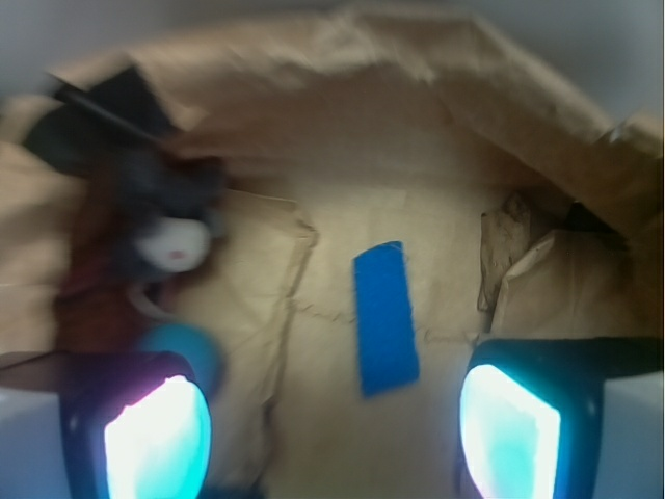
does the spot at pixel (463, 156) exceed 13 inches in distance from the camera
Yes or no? no
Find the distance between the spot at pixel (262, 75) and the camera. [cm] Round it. 10 centimeters
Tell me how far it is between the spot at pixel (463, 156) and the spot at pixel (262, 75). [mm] 123 millimeters
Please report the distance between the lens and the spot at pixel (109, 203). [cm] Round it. 13 centimeters
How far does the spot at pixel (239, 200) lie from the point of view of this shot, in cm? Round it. 19 centimeters
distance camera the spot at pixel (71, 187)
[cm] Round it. 9 centimeters
